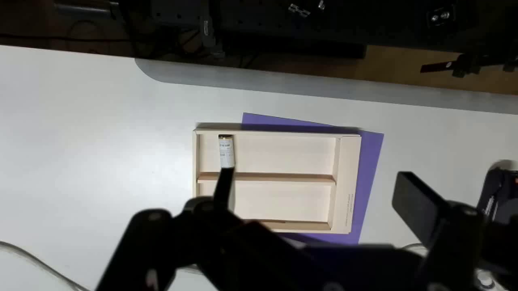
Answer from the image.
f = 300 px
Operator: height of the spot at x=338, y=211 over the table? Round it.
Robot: 2 centimeters
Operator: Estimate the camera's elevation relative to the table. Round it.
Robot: 52 centimeters
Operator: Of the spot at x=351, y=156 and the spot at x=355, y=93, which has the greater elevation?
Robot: The spot at x=351, y=156
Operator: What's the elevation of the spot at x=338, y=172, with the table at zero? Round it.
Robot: 2 centimeters
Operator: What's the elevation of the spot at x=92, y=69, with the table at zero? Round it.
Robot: 0 centimeters
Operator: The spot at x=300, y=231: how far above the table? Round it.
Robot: 3 centimeters
